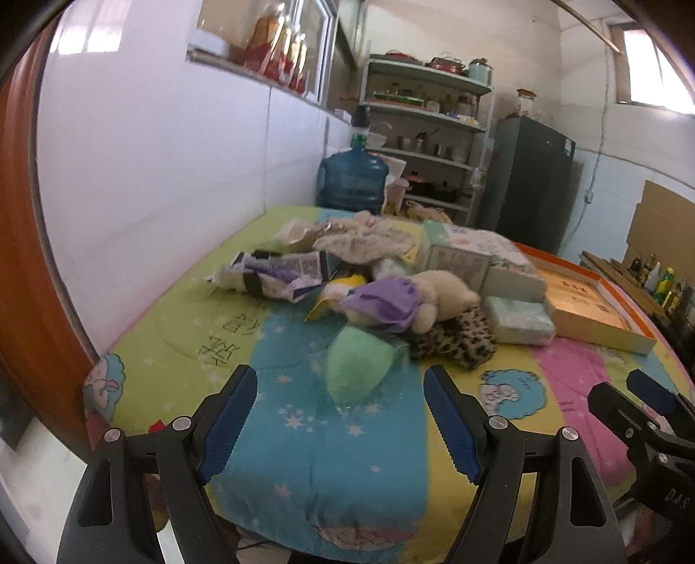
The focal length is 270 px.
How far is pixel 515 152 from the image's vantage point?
144.1 cm

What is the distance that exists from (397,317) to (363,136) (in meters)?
1.01

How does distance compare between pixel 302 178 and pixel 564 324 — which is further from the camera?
pixel 302 178

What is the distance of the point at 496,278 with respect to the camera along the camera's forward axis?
0.25 m

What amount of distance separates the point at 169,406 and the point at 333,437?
0.360 feet

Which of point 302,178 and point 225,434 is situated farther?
point 302,178

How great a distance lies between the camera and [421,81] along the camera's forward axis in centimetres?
166.0

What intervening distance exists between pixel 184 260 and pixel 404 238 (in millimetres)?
269

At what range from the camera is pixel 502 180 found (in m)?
1.68

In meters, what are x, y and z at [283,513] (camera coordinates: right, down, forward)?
(-0.031, 0.114, 0.104)

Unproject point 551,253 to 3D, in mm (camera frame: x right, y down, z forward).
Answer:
(1836, -379, 1811)

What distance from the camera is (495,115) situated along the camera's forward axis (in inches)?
65.88

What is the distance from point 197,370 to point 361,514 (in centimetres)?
14.5

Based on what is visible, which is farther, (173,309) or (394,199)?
(394,199)

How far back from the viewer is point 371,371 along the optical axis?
0.16 meters

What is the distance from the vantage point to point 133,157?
0.17 m

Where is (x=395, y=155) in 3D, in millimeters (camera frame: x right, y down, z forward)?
(440, -1174, 1989)

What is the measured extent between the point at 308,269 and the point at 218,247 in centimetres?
17.6

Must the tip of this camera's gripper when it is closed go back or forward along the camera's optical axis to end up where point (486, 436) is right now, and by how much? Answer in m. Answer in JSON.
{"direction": "back", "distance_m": 0.066}

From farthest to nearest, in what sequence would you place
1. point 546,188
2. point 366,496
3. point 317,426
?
point 546,188 → point 317,426 → point 366,496

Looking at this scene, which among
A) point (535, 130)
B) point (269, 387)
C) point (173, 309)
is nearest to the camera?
point (269, 387)

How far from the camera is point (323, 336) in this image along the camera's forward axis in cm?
21.8

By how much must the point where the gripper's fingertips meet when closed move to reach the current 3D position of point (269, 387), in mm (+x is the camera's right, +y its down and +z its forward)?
(-49, 26, 37)

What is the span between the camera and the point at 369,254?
0.844 ft

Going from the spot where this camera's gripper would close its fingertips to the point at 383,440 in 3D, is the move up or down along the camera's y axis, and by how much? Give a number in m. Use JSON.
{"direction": "down", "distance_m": 0.051}

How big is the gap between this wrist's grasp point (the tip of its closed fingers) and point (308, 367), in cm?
6.5

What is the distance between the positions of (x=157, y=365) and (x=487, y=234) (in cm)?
40.2
